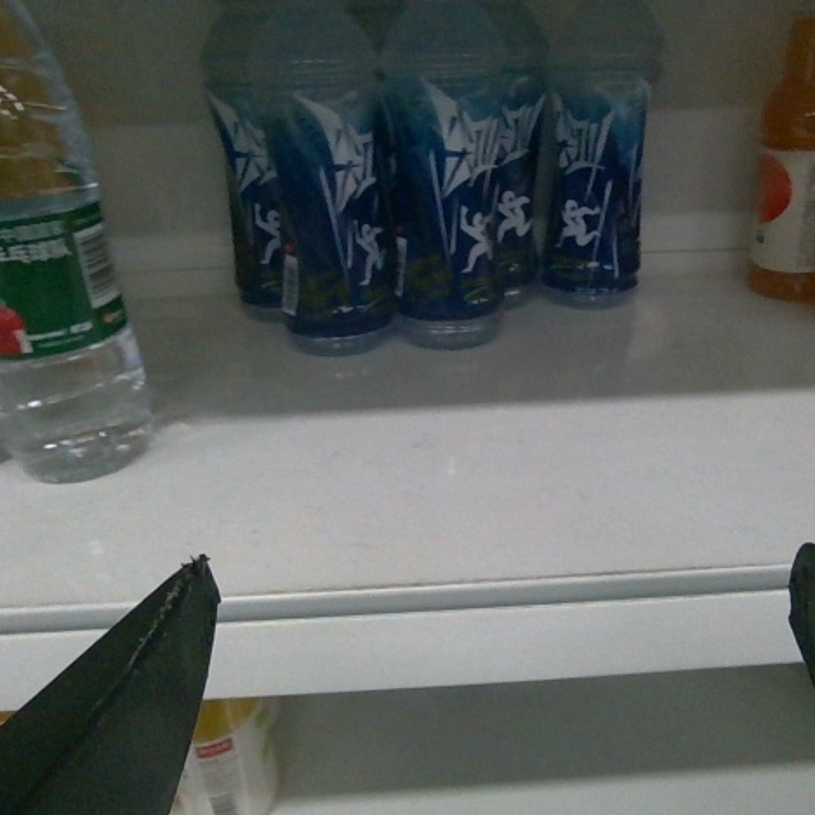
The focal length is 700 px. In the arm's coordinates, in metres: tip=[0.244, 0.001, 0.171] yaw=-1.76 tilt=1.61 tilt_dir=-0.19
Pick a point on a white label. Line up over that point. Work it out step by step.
White label: pixel (221, 765)
Where the gripper would land: below the picture
Gap right in the picture ≈ -0.145 m
Gap up in the picture ≈ 0.208 m
Picture right, in the arm's axes = (cos(yaw), sin(yaw)) = (cos(-1.76), sin(-1.76)) = (-0.188, -0.982)
Picture up, in the arm's axes = (-sin(yaw), cos(yaw)) = (0.982, -0.188)
Move = gap right · picture right + gap up · picture up = -0.145 · (-0.188, -0.982) + 0.208 · (0.982, -0.188) = (0.232, 0.103) m
New position = tip + move = (0.244, 0.001) + (0.232, 0.103) = (0.476, 0.104) m
Length of the move = √(0.232² + 0.103²) = 0.254 m
Lined up already (within 0.02 m)? 0.254 ≥ 0.02, so no
